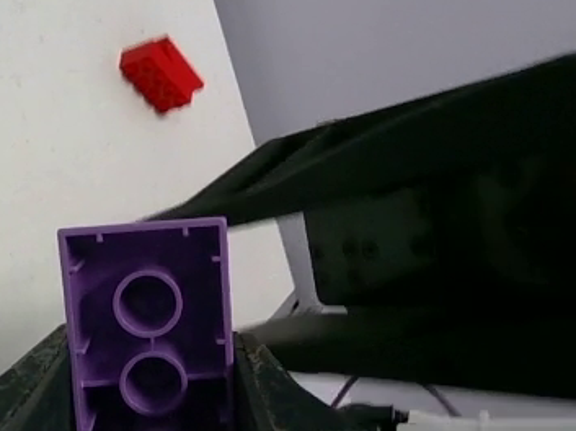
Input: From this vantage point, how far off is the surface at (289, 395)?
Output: 100 mm
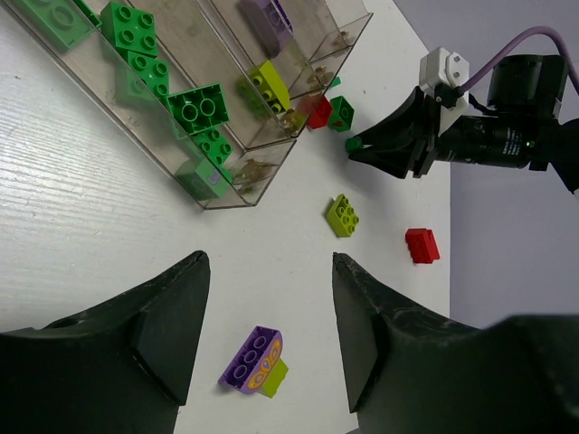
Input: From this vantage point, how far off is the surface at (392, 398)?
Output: 70 mm
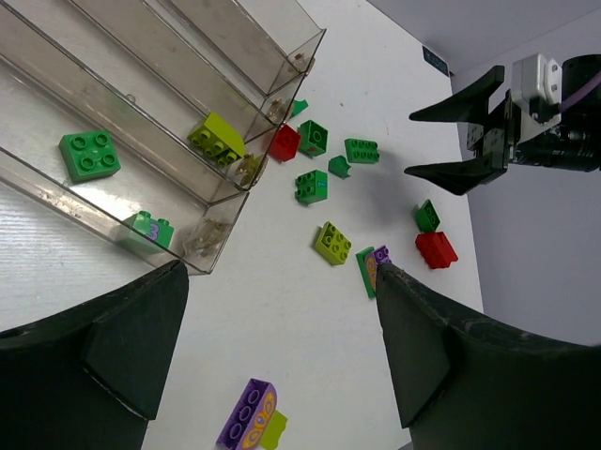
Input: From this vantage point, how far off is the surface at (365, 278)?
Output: 495 mm
